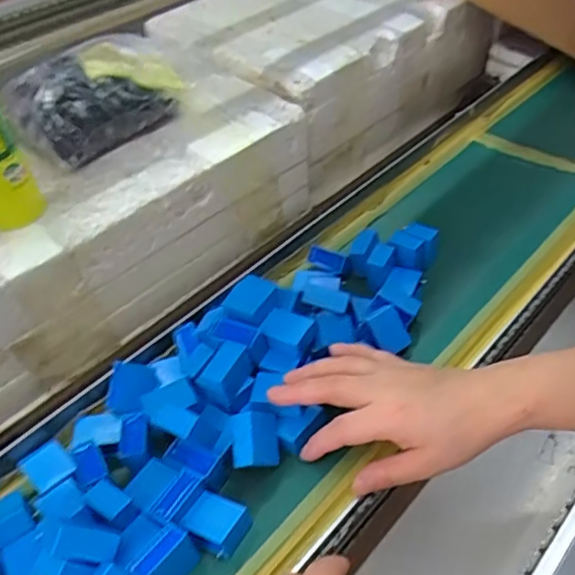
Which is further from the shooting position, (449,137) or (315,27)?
(315,27)

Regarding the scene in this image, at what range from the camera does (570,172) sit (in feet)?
2.137

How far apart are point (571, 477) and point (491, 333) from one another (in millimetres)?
152

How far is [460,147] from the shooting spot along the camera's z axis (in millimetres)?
721

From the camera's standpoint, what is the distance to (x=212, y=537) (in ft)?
1.188

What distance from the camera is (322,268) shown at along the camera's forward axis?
0.541 metres

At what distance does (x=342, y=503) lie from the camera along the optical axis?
1.278ft

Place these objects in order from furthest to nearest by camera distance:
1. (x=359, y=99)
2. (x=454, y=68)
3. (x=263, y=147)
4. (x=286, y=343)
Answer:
(x=454, y=68)
(x=359, y=99)
(x=263, y=147)
(x=286, y=343)

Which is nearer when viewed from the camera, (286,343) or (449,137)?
(286,343)

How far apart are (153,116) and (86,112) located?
0.242 ft

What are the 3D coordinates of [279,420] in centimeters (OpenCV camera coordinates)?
(-0.6, 9.4, 41.9)

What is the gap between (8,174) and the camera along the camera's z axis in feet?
1.720

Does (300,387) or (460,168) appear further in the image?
(460,168)

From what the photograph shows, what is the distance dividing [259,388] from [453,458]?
0.144 m

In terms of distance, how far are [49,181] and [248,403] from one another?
0.313 meters

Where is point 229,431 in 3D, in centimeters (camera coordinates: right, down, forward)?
(-3.9, 9.8, 40.5)

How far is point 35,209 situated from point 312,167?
0.336m

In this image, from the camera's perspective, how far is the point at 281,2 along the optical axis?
2.958ft

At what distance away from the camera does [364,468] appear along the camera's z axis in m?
0.387

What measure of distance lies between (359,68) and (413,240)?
0.303 metres

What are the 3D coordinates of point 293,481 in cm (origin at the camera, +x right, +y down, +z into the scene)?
(0.4, 13.2, 39.8)

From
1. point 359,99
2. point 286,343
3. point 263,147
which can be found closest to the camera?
point 286,343

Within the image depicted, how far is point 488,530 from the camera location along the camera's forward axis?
496 millimetres
